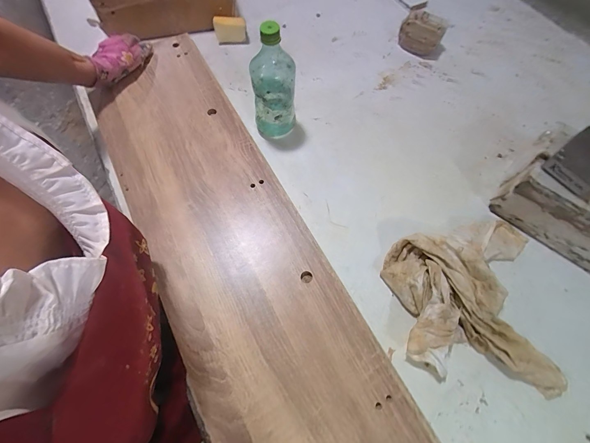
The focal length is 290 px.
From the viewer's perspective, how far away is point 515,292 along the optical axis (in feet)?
1.625

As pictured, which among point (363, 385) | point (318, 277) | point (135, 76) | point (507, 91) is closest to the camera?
point (363, 385)

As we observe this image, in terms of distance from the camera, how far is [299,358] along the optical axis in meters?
0.380

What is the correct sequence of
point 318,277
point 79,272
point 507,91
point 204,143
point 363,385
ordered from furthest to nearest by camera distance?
point 507,91 → point 204,143 → point 318,277 → point 363,385 → point 79,272

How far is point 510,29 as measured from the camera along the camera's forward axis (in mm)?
759

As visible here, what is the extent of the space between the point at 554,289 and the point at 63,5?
1.383 metres

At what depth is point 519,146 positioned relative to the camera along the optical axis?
0.588 metres

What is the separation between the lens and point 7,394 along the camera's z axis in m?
0.143

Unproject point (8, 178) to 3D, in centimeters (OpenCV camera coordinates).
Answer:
(-17.4, -2.6, 17.8)

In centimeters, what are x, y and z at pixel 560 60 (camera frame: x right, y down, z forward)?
(63.5, -38.4, 70.1)

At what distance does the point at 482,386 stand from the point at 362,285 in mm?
219

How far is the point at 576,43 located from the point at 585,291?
0.662 metres

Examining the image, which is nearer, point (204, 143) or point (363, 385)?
point (363, 385)

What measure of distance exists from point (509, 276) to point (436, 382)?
220 millimetres

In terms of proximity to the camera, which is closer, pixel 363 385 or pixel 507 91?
pixel 363 385

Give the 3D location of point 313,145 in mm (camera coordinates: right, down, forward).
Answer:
(40, -159, 612)

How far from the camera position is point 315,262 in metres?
0.436

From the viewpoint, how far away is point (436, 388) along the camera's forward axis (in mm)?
425

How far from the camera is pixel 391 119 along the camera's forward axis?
2.095 ft

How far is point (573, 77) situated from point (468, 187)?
0.433m

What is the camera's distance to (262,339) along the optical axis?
38.9cm

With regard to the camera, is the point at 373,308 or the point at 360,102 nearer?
the point at 373,308

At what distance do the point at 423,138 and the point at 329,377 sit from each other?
0.499m
